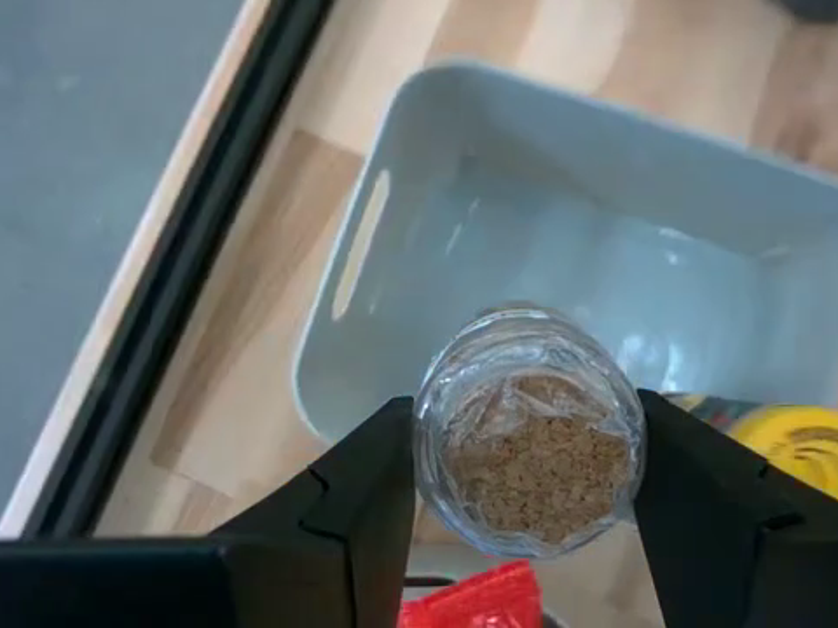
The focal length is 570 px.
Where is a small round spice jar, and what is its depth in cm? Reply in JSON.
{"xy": [531, 426], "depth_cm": 8.7}
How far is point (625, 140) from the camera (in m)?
0.20
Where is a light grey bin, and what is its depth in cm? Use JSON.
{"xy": [725, 262], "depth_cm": 26.6}
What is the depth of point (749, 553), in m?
0.06
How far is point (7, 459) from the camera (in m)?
1.09
